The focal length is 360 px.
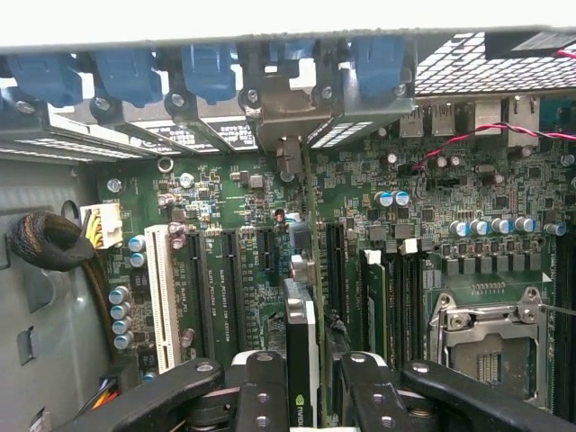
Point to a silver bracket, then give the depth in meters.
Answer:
(288,121), 0.101 meters

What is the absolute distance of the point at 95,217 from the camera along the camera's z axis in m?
0.182

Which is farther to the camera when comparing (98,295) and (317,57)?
(98,295)

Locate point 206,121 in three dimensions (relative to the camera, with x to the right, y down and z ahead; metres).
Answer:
(-0.024, -0.029, 0.105)

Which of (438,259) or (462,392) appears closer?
(462,392)

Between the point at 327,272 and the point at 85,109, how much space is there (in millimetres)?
154

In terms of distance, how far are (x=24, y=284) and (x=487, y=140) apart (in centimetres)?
24.9

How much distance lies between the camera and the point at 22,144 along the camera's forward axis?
0.118 meters

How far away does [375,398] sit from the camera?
3.31 inches

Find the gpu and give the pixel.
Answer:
[301,346]

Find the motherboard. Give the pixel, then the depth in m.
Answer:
(226,207), 0.208 m

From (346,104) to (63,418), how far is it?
19.4 centimetres

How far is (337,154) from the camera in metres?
0.207

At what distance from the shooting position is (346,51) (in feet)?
0.309

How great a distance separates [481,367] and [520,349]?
0.027 m

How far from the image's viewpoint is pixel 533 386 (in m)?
0.225

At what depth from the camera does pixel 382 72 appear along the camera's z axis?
3.43 inches

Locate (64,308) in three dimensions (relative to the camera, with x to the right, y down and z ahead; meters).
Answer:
(-0.113, 0.045, 0.178)

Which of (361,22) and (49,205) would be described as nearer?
(361,22)

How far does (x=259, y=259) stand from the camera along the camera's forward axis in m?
0.209
